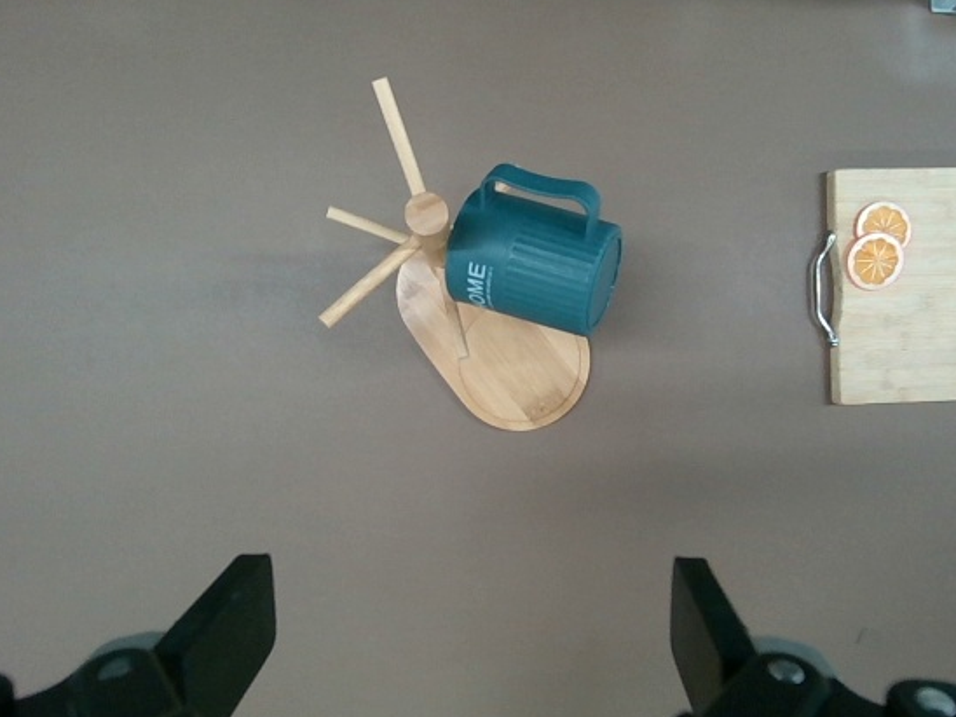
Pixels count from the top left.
<question>how far to the looped side handle at (553, 185) from gripper tips in each direction</question>
<answer>right: 3cm, then up: 14cm, then forward: 26cm</answer>
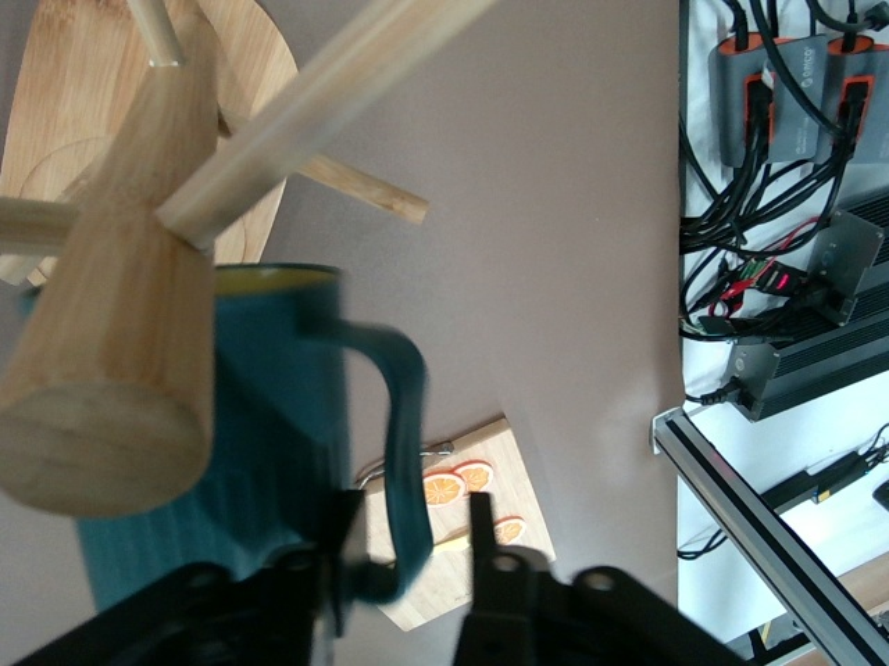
<question>how far to the cup from gripper tips in each direction</question>
<answer>left: 3cm, then up: 3cm, then back: 3cm</answer>
